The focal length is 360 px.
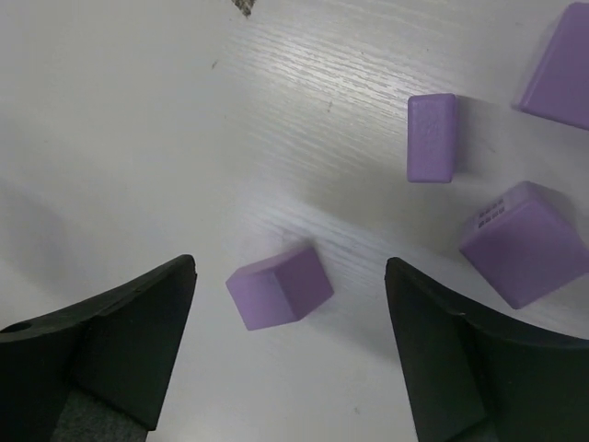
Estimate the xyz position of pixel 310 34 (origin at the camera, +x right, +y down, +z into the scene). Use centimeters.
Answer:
(0.3, -8.0, 15.7)

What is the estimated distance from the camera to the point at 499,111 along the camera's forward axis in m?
0.14

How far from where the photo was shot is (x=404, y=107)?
149mm

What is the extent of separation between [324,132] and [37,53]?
206 mm

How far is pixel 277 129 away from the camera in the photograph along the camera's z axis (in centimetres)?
17.6

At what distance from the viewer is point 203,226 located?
21.3 cm

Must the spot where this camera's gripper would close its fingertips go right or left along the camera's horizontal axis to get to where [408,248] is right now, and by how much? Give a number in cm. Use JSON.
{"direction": "right", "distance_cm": 5.4}

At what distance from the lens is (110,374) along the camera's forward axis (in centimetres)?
8.6

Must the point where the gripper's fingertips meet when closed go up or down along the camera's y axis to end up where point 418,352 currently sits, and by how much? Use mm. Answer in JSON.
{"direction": "down", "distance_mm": 21}

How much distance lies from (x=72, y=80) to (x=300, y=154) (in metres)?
0.16

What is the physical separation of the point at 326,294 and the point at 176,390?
0.17m

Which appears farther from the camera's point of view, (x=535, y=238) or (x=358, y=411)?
(x=358, y=411)

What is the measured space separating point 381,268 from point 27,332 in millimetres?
138

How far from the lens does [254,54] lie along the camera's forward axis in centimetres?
17.0

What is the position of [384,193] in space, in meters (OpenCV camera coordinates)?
(0.037, -0.011, 0.163)

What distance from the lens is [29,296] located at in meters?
0.33

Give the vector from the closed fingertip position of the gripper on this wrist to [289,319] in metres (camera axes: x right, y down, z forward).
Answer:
(0.000, 0.029, 0.023)

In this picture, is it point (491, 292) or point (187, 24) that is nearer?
point (491, 292)

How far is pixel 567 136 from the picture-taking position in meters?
0.13

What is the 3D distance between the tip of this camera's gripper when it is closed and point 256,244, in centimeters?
5.5

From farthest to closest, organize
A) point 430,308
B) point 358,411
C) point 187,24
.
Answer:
point 358,411
point 187,24
point 430,308

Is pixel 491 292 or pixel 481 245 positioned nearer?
pixel 481 245

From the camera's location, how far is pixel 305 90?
165 millimetres

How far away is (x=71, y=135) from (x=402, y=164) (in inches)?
8.63

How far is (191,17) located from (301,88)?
0.07 meters

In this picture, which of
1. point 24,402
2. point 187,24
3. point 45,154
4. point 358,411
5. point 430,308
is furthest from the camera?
point 45,154

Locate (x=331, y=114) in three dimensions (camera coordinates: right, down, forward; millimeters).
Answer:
(13, -47, 163)
